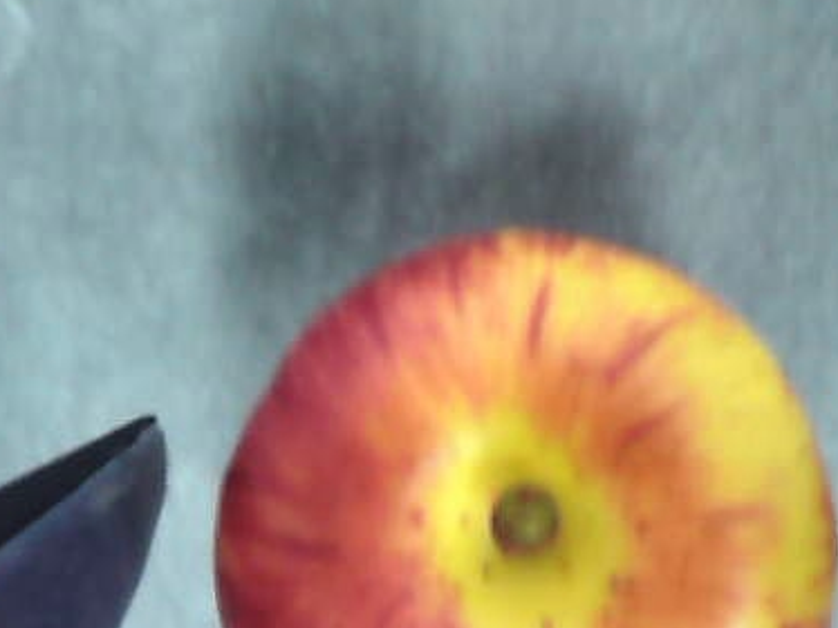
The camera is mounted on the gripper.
### I need to know whether the apple is less than 6 centimetres from the hand's fingertips.
A. Yes
B. No
A

